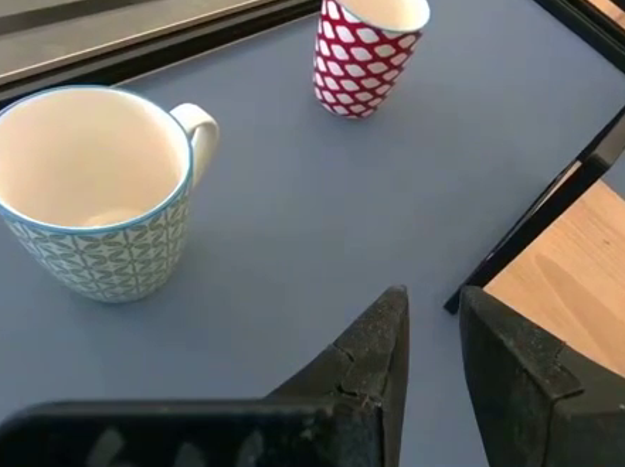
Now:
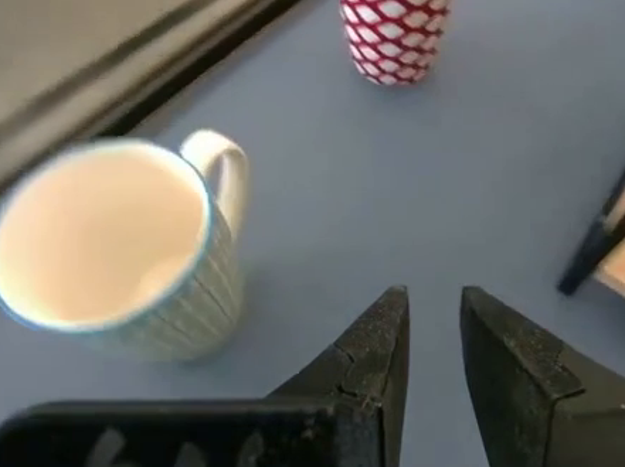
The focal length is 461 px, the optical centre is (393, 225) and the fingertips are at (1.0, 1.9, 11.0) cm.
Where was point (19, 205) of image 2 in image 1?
[15, 112]
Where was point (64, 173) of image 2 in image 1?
[58, 97]
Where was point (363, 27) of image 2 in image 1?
[332, 61]
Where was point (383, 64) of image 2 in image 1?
[340, 95]
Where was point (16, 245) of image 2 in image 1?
[4, 143]
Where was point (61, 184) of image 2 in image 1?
[53, 106]
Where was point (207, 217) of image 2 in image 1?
[191, 167]
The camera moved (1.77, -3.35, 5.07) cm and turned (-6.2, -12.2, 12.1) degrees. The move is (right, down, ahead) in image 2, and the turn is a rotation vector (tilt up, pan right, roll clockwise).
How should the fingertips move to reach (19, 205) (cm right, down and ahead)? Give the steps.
Same point in image 1: (15, 112)
Lens distortion: small
Corrected for the turn = (15, 112) rotated by (6.2, 12.2, -12.1) degrees = (133, 141)
Disparity in x = 133 - 19 = 114 px
Pixels from centre = 133 - 393 = -260 px
Depth = (focal length * move right - pixels from centre * move ahead) / disparity = (461 * 1.77 - (-260) * 5.07) / 114 = (815.97 - (-1318.2)) / 114 = 2134.17 / 114 = 18.7 cm
Right of the camera: about -15.4 cm
Down from the camera: about -0.8 cm
From the fingertips = (right, down, depth) - fingertips = (-15.4, -0.8, 18.7) - (1.0, 1.9, 11.0) = (-16.4, -2.7, 7.7) cm
Between the fingers? no
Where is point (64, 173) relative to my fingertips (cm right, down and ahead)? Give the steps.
Same point in image 1: (58, 97)
Lens distortion: small
Corrected for the turn = (58, 97) rotated by (6.2, 12.2, -12.1) degrees = (161, 119)
Disparity in x = 161 - 64 = 97 px
Pixels from centre = 161 - 393 = -232 px
Depth = (focal length * move right - pixels from centre * move ahead) / disparity = (461 * 1.77 - (-232) * 5.07) / 97 = (815.97 - (-1176.24)) / 97 = 1992.21 / 97 = 20.5 cm
Right of the camera: about -14.8 cm
Down from the camera: about -2.4 cm
From the fingertips = (right, down, depth) - fingertips = (-14.8, -2.4, 20.5) - (1.0, 1.9, 11.0) = (-15.8, -4.3, 9.5) cm
Between the fingers? no
